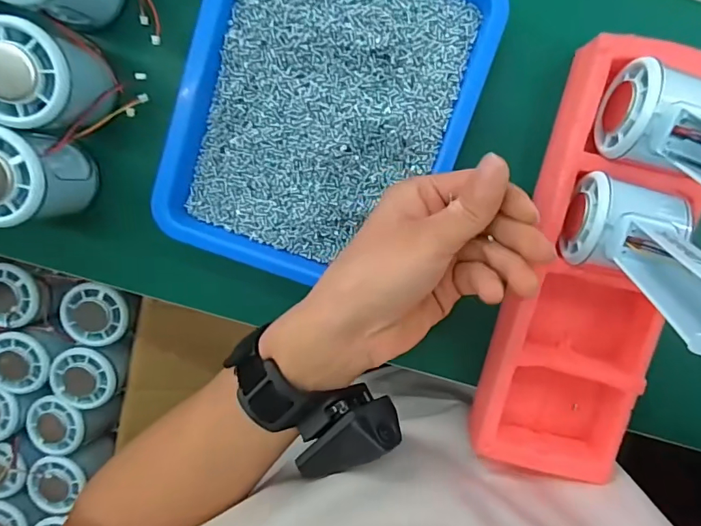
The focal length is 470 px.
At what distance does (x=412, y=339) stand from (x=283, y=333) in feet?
0.229

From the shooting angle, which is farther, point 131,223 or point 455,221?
point 131,223

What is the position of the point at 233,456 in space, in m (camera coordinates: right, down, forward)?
(-0.066, 0.115, 0.291)

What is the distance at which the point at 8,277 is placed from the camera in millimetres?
456

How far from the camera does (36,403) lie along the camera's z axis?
1.569 ft

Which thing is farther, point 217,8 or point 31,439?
point 31,439

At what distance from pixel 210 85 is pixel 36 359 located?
0.310m

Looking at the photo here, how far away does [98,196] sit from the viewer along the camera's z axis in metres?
0.351

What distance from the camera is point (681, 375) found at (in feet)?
1.264

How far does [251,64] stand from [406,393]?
0.905 ft

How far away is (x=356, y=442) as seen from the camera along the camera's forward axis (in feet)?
0.824

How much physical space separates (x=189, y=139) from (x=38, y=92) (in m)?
0.077

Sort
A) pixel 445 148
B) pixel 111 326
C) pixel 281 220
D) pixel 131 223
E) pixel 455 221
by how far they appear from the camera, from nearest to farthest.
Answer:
pixel 455 221, pixel 445 148, pixel 281 220, pixel 131 223, pixel 111 326

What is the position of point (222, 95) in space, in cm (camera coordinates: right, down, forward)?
(-7.8, -10.7, 31.4)

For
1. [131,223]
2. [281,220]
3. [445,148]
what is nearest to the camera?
[445,148]

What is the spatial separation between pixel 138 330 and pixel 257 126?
0.247 metres

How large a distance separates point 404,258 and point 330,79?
143mm

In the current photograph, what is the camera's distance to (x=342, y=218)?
12.68 inches

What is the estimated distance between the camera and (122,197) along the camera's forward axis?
0.362 m

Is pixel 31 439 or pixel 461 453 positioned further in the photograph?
pixel 31 439

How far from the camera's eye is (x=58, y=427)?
1.574 ft

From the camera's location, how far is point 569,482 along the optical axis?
0.974 ft

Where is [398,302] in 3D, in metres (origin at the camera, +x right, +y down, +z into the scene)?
(0.026, 0.020, 0.237)
